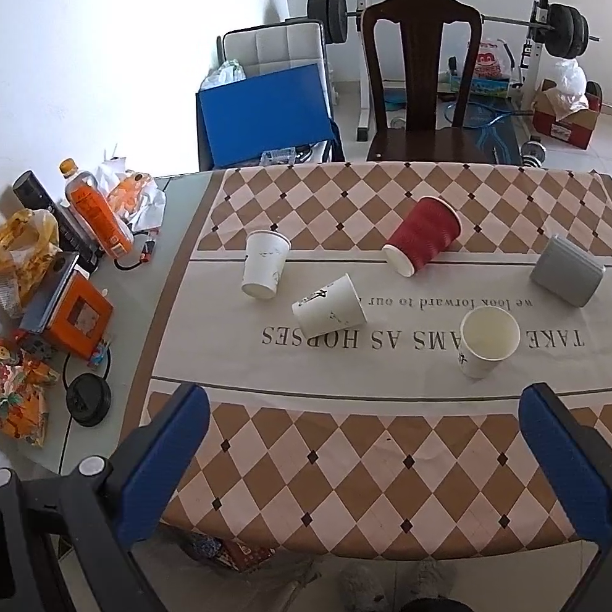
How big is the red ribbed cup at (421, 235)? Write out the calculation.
Physical size ≈ 12.6 cm
Endpoints: (392, 266), (449, 206)
Apparent size = √((449 - 392)² + (266 - 206)²) = 83 px
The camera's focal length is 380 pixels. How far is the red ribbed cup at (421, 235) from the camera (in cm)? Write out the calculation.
Depth = focal length · physical size / apparent size = 380 · 12.6 / 83 = 57.7 cm
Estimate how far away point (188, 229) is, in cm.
67.9
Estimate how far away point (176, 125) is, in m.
1.017
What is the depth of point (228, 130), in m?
1.178
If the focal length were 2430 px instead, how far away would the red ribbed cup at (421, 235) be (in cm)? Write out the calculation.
Depth = focal length · physical size / apparent size = 2430 · 12.6 / 83 = 368.9 cm
